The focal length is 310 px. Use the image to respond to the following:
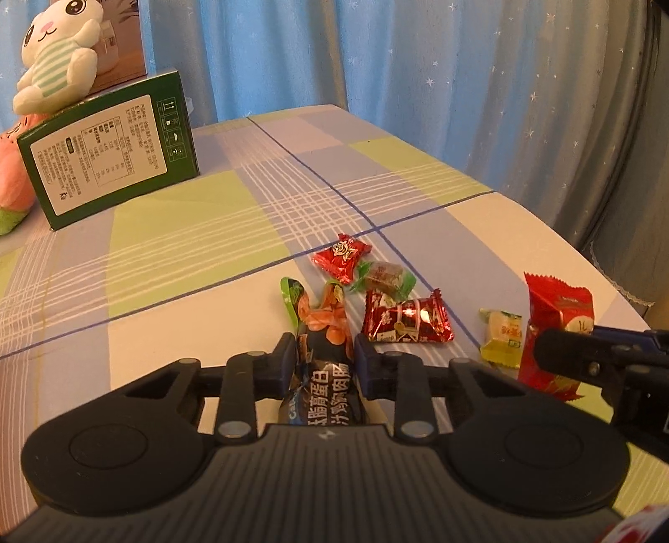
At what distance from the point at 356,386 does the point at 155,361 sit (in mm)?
123

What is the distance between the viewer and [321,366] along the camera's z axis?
136 millimetres

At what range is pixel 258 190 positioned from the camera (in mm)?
303

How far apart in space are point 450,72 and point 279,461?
2.446 ft

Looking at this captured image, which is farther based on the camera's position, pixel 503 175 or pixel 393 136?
pixel 503 175

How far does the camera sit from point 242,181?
12.63 inches

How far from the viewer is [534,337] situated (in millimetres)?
121

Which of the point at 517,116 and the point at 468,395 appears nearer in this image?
the point at 468,395

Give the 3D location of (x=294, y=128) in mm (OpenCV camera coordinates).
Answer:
(-49, -208, 446)

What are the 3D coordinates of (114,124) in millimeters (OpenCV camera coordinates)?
(-223, -147, 247)

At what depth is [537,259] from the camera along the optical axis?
228 mm

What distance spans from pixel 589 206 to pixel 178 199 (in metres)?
1.25

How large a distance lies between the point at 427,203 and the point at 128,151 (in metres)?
0.32

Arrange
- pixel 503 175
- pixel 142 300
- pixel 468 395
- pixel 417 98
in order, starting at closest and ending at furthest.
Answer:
pixel 468 395 < pixel 142 300 < pixel 417 98 < pixel 503 175

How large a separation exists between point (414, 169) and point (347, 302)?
210 mm

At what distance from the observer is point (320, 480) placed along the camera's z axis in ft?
0.15

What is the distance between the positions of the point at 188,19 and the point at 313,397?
60.0 centimetres

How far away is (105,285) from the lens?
0.682ft

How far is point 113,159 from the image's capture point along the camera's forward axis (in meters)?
0.27

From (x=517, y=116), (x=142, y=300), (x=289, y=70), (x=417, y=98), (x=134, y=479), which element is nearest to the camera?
(x=134, y=479)

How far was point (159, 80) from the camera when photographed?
247 mm

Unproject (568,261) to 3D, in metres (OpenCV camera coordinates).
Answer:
(0.224, -0.003, 0.225)

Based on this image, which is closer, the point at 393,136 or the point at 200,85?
the point at 393,136
